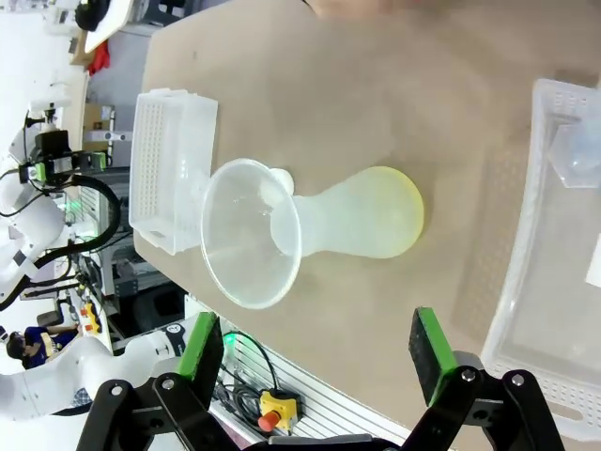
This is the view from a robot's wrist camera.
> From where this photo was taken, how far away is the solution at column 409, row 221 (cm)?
33.0
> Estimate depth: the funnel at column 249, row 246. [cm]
26.1
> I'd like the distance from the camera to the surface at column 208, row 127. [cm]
55.5
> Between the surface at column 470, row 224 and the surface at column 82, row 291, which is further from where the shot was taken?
surface at column 82, row 291
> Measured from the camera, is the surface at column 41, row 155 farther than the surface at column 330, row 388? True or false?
False.
